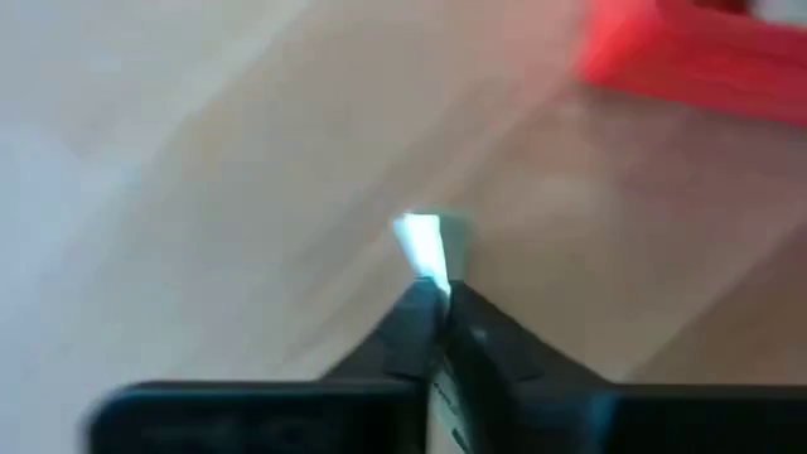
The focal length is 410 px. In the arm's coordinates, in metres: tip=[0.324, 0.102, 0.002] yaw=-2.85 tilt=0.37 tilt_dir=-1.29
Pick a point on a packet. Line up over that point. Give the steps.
Packet: pixel (430, 274)
Going straight down, the gripper lands at: (443, 300)
Gap right in the image ≈ -0.004 m
Gap up in the image ≈ 0.007 m
Image right, in the arm's axes = (cos(yaw), sin(yaw)) = (cos(-2.85), sin(-2.85)) = (-0.958, -0.287)
Image up, in the arm's axes = (-sin(yaw), cos(yaw)) = (0.287, -0.958)
Move = gap right * image right + gap up * image up = -0.004 * (-0.958, -0.287) + 0.007 * (0.287, -0.958) = (0.006, -0.006) m
Target = tip + move = (0.324, 0.102) + (0.006, -0.006) = (0.330, 0.096) m
Distance to move = sqrt(0.006^2 + (-0.006)^2) = 0.008 m
Lined up before the move (within 0.02 m)? 0.008 < 0.02, so yes
